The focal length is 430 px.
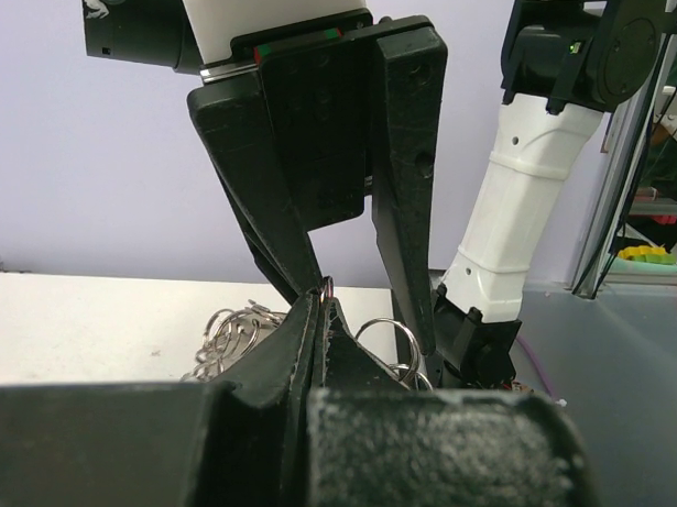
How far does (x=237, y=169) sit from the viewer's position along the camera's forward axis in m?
0.147

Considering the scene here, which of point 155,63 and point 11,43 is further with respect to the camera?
point 11,43

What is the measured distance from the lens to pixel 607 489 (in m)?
0.410

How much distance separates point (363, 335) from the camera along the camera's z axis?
0.609m

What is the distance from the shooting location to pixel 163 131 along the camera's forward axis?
2.192 feet

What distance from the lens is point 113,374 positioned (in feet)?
1.734

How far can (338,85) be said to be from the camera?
0.150m

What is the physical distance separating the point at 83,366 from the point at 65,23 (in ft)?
1.573

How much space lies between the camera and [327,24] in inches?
5.58

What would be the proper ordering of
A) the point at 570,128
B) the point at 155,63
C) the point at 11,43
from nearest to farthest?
the point at 155,63 → the point at 570,128 → the point at 11,43

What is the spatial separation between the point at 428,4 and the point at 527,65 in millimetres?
292

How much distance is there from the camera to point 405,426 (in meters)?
0.032

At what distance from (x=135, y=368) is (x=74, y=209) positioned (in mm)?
359

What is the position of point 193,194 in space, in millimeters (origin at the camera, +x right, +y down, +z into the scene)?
(-240, -98, 713)

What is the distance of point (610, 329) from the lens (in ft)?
2.081

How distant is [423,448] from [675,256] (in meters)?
1.002

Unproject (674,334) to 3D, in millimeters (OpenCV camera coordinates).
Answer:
(490, 119, 628)

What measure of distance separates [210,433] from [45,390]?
0.013 meters

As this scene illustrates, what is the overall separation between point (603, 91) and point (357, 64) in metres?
0.253

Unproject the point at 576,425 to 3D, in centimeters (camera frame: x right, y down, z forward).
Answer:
(26.5, 19.1, 47.9)

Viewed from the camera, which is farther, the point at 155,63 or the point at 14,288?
the point at 14,288

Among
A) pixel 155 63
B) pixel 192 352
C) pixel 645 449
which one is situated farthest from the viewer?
pixel 192 352

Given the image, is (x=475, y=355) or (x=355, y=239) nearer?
(x=475, y=355)
